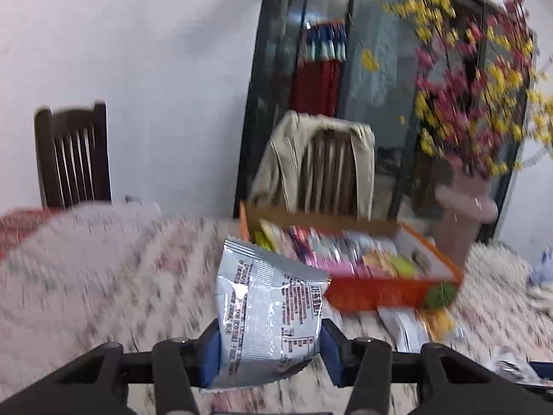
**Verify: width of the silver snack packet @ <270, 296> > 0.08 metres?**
nope

